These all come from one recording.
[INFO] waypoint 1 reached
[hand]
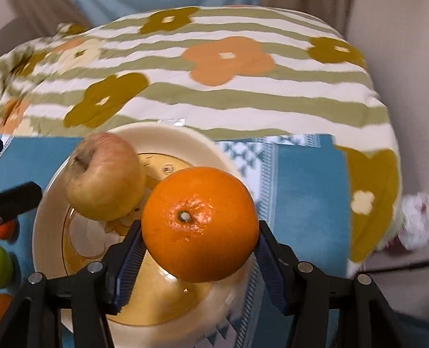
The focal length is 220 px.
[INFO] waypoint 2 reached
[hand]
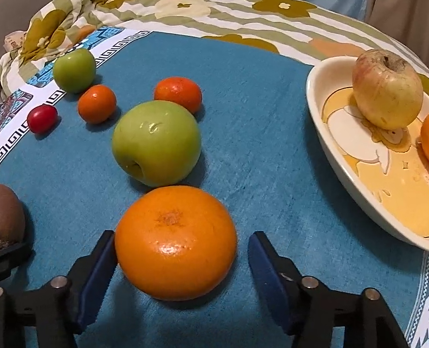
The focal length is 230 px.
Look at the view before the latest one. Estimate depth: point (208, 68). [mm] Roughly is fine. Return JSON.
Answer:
{"result_mm": 573}
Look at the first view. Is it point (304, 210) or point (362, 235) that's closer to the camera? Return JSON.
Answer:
{"result": "point (304, 210)"}
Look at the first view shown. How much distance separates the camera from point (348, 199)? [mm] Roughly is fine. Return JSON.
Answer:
{"result_mm": 165}
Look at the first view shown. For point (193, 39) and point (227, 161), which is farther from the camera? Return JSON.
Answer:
{"result": "point (193, 39)"}
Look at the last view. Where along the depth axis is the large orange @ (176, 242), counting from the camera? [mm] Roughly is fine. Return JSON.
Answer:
{"result_mm": 86}
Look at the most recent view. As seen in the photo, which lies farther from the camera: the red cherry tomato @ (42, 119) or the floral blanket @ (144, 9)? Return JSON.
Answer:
{"result": "floral blanket"}
